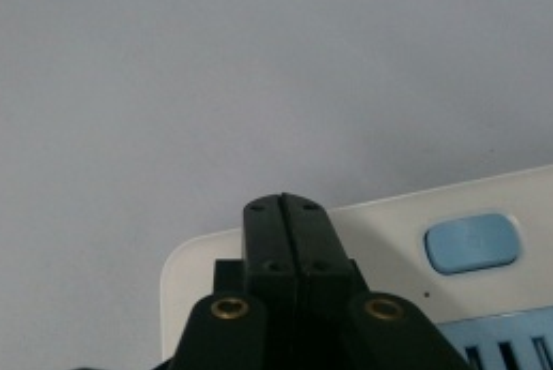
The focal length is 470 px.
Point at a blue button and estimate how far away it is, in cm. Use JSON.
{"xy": [472, 242], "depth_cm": 10.2}
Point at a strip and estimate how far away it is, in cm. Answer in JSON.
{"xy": [551, 223], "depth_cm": 9.9}
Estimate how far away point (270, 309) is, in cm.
7.5
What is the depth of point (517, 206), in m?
0.103
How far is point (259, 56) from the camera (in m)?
0.176
